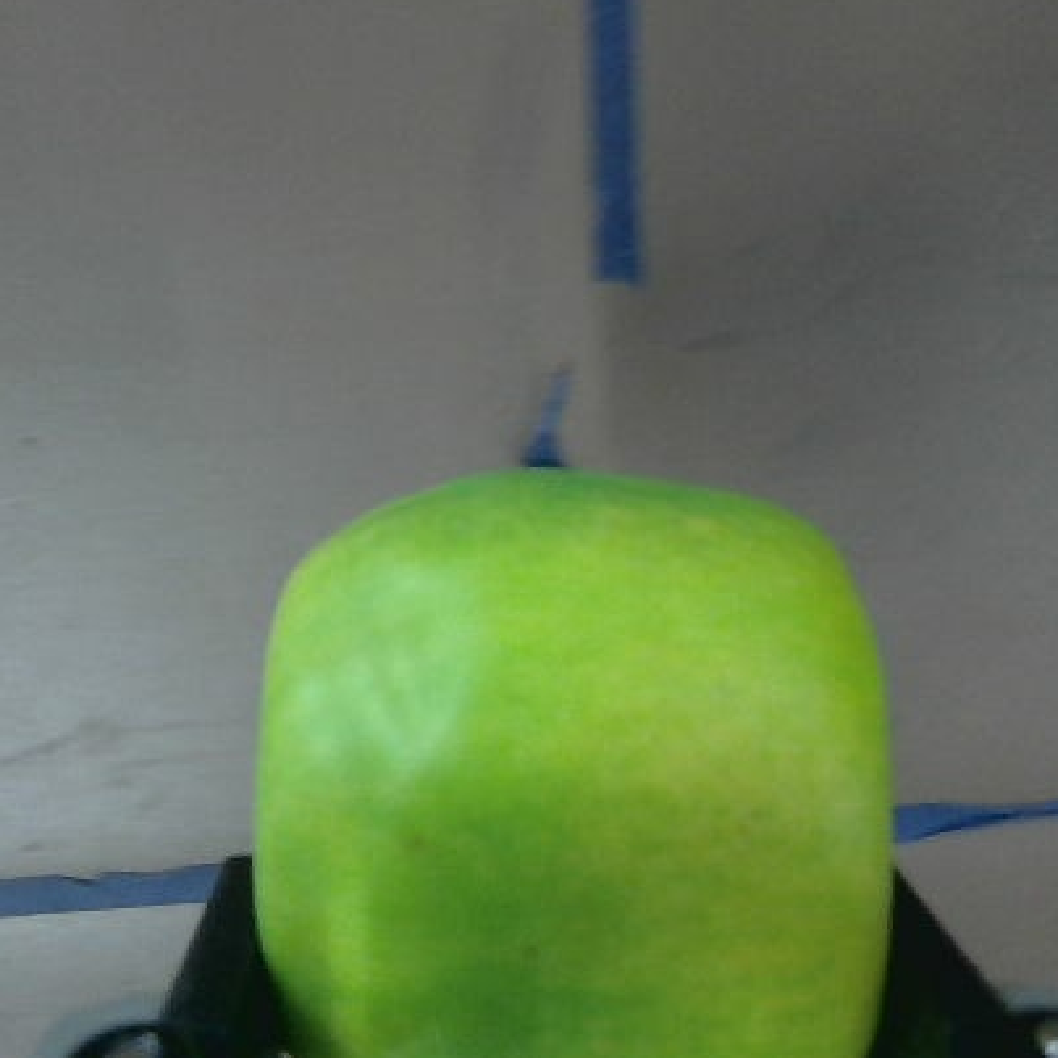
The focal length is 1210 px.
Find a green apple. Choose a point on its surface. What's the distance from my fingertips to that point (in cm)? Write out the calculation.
Where the fingertips would meet: pixel (555, 915), depth ~ 16.0 cm
Green apple: pixel (571, 846), depth ~ 10.9 cm
Forward = object depth - fingertip depth = 10.9 - 16.0 = -5.1 cm
Right of the fingertips ~ -0.2 cm
Down from the fingertips ~ -2.5 cm
Distance = sqrt(forward**2 + right**2 + down**2) = sqrt((-5.1)**2 + (-0.2)**2 + (-2.5)**2) = 5.7 cm
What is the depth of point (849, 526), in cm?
27.6
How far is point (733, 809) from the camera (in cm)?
11.0
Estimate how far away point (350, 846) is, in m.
0.114
